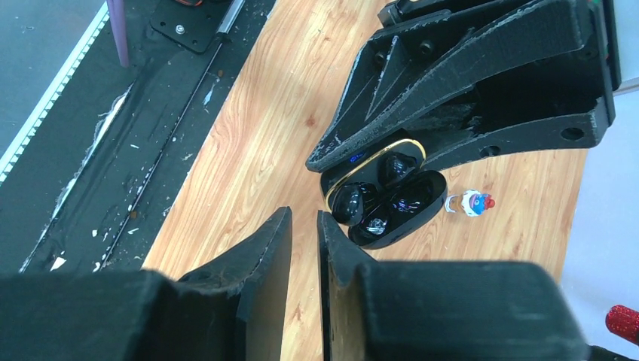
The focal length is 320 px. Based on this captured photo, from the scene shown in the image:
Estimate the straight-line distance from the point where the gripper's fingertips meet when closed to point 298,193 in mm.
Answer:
297

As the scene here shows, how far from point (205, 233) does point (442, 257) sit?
1.229 ft

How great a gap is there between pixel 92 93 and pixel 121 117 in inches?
1.51

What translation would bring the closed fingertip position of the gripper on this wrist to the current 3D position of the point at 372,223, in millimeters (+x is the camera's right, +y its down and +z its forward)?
(32, 3, 2)

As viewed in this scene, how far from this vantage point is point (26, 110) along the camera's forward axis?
33.7 cm

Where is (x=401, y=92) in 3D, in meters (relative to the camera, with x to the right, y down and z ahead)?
(0.040, -0.041, 0.152)

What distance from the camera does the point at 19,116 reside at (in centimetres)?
33.5

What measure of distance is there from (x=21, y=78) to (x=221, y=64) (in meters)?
0.21

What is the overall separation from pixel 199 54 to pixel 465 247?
1.665 ft

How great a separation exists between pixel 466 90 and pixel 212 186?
1.098ft

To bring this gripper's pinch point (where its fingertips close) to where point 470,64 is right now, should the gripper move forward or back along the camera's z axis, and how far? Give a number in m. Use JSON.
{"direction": "back", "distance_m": 0.022}

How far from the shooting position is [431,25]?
0.474 feet

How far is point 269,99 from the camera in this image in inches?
17.35

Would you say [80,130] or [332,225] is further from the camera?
[80,130]

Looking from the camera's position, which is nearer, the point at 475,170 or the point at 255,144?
the point at 255,144

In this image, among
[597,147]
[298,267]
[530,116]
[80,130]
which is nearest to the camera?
[530,116]

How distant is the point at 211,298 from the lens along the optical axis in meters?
0.04

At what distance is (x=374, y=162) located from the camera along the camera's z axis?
14.5cm

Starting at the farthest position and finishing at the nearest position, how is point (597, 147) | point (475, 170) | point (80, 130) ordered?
point (597, 147)
point (475, 170)
point (80, 130)

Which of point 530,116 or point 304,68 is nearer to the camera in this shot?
point 530,116

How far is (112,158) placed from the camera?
365mm

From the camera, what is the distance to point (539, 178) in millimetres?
634

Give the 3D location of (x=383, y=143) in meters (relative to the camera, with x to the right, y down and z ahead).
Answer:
(0.031, -0.017, 0.152)

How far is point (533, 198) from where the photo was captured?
0.62m

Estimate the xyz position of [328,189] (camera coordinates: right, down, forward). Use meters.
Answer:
(0.006, 0.005, 0.156)

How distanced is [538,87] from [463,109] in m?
0.03

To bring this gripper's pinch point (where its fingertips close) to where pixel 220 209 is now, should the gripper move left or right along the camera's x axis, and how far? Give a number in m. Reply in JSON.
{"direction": "left", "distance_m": 0.114}
